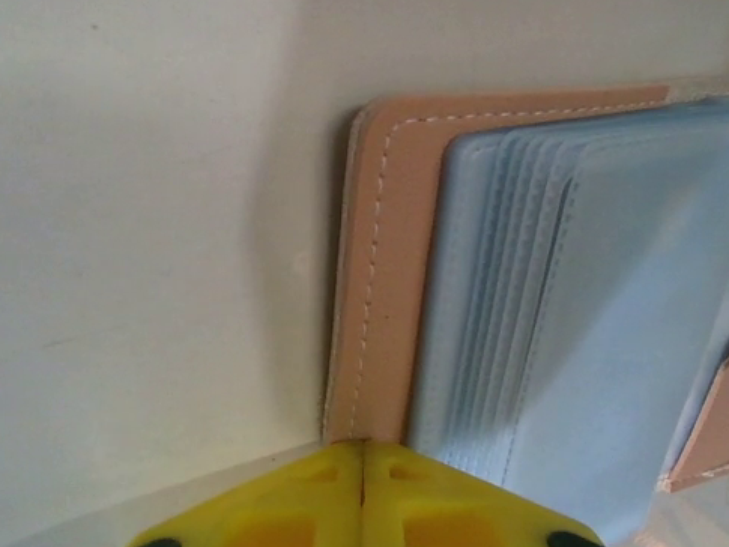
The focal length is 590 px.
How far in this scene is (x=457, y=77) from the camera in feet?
0.248

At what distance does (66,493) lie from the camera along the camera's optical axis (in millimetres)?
70

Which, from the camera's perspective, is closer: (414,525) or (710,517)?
(414,525)

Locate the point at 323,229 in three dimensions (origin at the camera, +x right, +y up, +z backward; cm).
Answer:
(-0.5, 0.6, -7.4)

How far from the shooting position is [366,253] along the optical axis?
0.242 feet

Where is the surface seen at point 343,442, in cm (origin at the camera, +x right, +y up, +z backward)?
(-0.3, -2.5, -8.9)

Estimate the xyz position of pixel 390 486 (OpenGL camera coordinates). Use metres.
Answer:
(0.003, -0.027, -0.076)

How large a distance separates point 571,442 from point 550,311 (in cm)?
3.2

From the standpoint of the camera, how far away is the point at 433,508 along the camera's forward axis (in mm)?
72

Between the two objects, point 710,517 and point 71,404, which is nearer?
point 71,404

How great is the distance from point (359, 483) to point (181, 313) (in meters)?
0.032

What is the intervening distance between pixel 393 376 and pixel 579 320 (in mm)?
30

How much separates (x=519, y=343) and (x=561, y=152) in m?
0.028

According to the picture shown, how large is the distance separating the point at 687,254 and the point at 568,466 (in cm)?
4.3

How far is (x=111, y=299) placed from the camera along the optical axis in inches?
2.49

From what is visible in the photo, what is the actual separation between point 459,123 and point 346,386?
1.51 inches

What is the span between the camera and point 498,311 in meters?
0.082

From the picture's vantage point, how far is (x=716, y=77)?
10.8 centimetres

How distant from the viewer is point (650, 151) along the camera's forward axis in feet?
0.270

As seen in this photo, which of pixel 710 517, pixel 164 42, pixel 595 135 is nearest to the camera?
pixel 164 42

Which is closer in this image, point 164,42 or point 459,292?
point 164,42

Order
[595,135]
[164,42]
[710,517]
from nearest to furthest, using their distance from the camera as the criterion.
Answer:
1. [164,42]
2. [595,135]
3. [710,517]

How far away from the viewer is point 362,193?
7.0 cm
